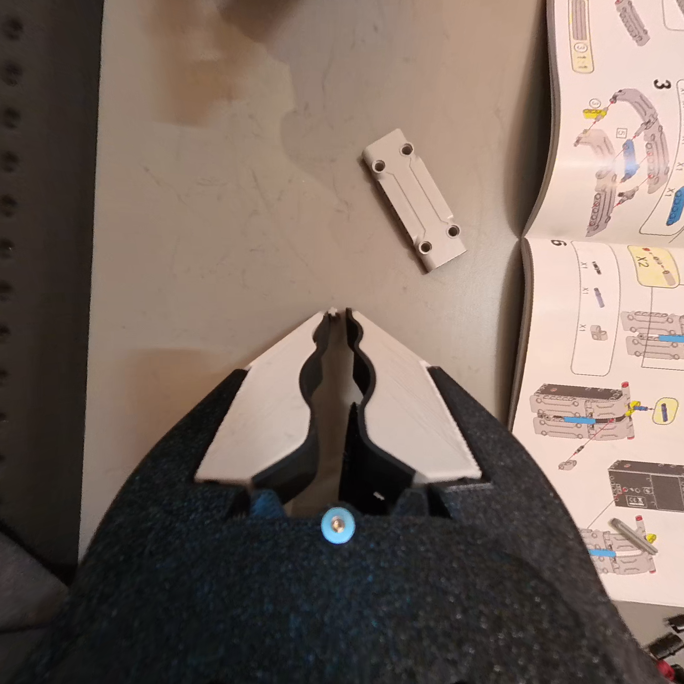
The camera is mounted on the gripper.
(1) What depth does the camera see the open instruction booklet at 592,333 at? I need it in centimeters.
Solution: 13.9 cm.
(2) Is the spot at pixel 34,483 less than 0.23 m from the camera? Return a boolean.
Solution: True
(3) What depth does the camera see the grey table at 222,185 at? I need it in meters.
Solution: 0.159 m.
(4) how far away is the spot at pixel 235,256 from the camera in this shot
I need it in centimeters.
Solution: 15.9 cm.
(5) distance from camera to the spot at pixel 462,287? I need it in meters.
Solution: 0.155 m.
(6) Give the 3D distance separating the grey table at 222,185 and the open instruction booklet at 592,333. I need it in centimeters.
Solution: 20.5 cm.
